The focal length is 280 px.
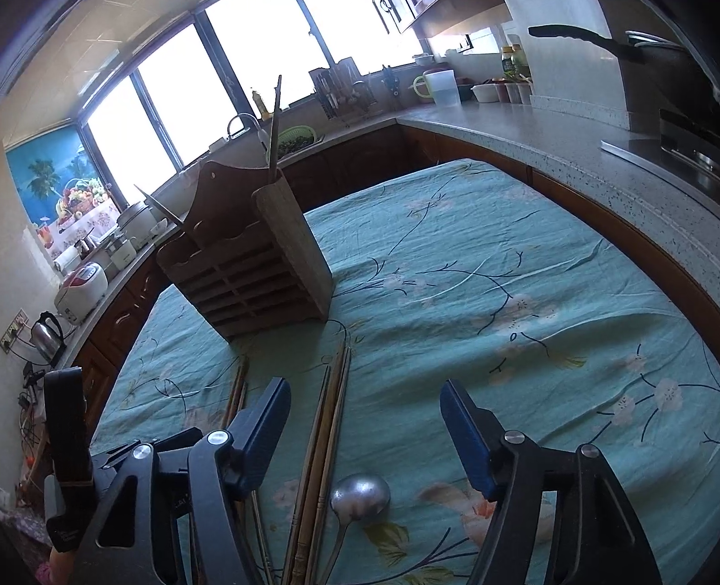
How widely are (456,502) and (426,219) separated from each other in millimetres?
297

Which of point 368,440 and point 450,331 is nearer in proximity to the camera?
point 368,440

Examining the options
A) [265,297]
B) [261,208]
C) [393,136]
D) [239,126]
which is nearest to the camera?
[261,208]

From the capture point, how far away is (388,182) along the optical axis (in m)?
0.476

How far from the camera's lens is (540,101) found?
49.3cm

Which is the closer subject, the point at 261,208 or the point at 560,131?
the point at 261,208

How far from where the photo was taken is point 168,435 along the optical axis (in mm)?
214

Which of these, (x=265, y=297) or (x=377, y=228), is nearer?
(x=265, y=297)

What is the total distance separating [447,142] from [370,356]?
0.609m

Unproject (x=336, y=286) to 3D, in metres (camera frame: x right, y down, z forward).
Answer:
(-0.024, -0.006, 0.295)

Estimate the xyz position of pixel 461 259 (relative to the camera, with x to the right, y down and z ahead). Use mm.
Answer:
(94, -31, 249)

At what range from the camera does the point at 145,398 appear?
0.907ft

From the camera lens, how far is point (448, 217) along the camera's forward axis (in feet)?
1.041

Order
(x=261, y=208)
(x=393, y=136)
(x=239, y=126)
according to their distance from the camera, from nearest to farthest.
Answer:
(x=261, y=208), (x=393, y=136), (x=239, y=126)

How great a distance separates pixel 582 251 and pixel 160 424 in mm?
464

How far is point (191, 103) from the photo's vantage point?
130.3 cm

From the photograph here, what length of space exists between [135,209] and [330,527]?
1939 millimetres

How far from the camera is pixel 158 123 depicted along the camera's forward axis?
1.308 metres

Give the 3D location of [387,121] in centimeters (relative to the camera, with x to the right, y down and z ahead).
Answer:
(10.9, -70.8, 100.9)

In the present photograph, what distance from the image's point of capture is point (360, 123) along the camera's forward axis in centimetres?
118.3

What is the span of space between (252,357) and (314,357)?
75mm

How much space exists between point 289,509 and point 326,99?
159.2 centimetres

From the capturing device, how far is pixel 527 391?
13.6 cm
